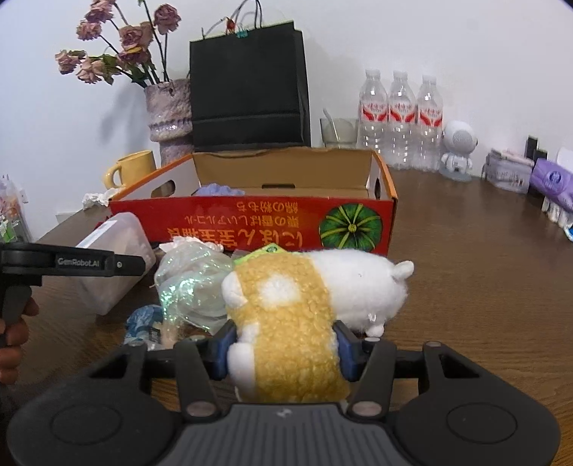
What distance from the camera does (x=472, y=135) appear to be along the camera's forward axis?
1.618ft

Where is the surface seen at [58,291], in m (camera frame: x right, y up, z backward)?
(-0.285, -0.065, -0.260)

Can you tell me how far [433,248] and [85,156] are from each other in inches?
44.81

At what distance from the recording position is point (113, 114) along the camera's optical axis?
755mm

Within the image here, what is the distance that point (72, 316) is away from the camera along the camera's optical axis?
22.1 centimetres

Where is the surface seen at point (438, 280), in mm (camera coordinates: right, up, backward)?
(148, -44, -245)

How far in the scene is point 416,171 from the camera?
0.588 m

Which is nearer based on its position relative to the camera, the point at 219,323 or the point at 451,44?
the point at 219,323

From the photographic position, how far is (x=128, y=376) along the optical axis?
0.062 m

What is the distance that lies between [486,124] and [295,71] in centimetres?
47.0

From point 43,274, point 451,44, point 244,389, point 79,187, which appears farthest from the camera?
point 79,187

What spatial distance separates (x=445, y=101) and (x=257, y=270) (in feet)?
2.113

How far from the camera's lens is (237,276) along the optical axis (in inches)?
5.52

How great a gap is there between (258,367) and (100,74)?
0.716m

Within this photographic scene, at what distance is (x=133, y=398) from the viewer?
0.050 meters

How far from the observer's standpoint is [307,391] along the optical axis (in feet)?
0.321

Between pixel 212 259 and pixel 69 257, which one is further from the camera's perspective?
pixel 212 259

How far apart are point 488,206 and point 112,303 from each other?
22.36 inches

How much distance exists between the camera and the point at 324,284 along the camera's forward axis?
13.8cm

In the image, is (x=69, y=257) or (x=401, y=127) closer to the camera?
(x=69, y=257)

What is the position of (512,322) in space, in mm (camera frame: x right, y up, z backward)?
(202, -74, -182)

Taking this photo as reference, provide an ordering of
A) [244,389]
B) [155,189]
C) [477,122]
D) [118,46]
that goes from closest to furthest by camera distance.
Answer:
[244,389] < [155,189] < [477,122] < [118,46]

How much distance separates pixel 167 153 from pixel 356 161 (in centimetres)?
47.0
